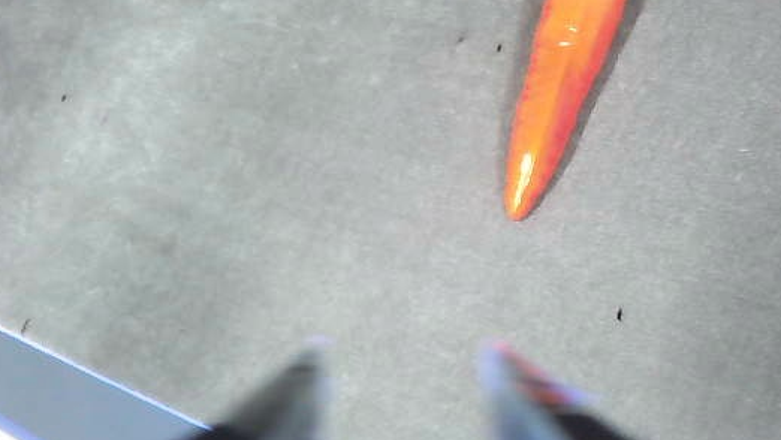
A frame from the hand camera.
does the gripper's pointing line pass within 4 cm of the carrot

No.

